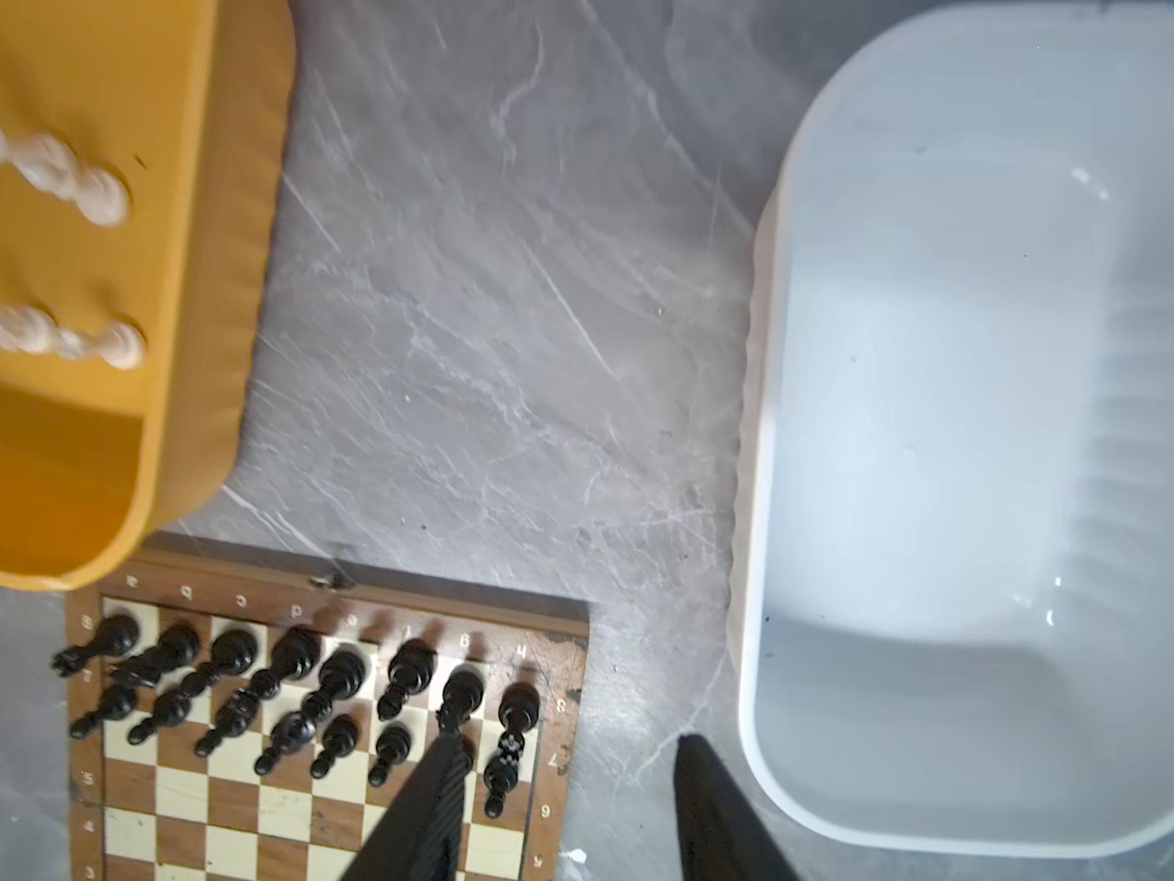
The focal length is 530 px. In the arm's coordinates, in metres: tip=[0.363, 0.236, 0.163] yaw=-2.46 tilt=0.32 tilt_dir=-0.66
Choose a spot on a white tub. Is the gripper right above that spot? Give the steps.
White tub: pixel (772, 412)
Going straight down, the gripper lands at: (587, 526)
Gap right in the picture ≈ 0.058 m
Gap up in the picture ≈ 0.052 m
Picture right, in the arm's axes = (cos(yaw), sin(yaw)) = (cos(-2.46), sin(-2.46)) = (-0.777, -0.630)
Picture up, in the arm's axes = (-sin(yaw), cos(yaw)) = (0.630, -0.777)
Move = gap right · picture right + gap up · picture up = 0.058 · (-0.777, -0.630) + 0.052 · (0.630, -0.777) = (-0.012, -0.077) m
New position = tip + move = (0.363, 0.236) + (-0.012, -0.077) = (0.351, 0.159) m
Distance to move = √((-0.012)² + (-0.077)²) = 0.078 m
Lined up (within 0.02 m)? 0.078 ≥ 0.02, so no
